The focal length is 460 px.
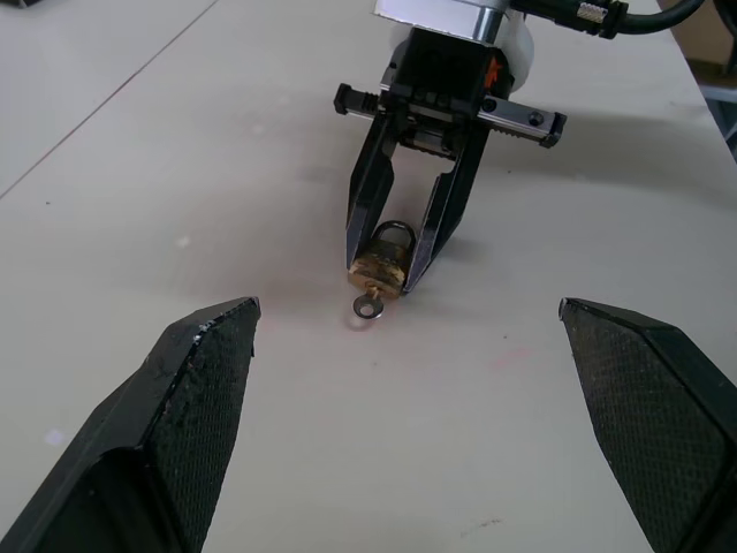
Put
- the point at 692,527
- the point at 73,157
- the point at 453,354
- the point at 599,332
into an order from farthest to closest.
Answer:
the point at 73,157 → the point at 453,354 → the point at 599,332 → the point at 692,527

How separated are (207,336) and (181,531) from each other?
0.03m

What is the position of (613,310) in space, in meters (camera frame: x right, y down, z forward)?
(0.049, 0.006, 0.090)

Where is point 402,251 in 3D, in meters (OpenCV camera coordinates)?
(0.015, -0.011, 0.193)

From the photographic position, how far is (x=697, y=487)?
61 mm

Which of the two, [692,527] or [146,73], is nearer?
[692,527]

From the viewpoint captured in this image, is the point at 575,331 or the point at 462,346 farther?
the point at 462,346

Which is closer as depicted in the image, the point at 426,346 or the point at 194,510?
the point at 194,510

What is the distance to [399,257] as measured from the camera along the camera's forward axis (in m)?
0.19

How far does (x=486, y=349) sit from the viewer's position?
0.17 meters

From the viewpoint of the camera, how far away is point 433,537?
13.3 cm

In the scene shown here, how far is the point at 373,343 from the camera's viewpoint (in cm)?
17.5

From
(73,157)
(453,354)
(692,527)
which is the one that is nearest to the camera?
(692,527)

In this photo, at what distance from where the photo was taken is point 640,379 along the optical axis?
0.240ft

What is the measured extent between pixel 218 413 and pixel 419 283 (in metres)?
0.13

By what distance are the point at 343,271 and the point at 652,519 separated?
14.6 cm

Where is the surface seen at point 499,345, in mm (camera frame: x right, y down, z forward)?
(51, 26, 176)

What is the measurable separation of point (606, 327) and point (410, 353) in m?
0.10

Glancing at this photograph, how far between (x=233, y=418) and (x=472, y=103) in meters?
0.15

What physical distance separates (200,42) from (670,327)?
371 mm

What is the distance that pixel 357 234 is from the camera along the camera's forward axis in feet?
0.62

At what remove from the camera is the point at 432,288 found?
193mm

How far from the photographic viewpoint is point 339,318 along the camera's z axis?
0.18 metres
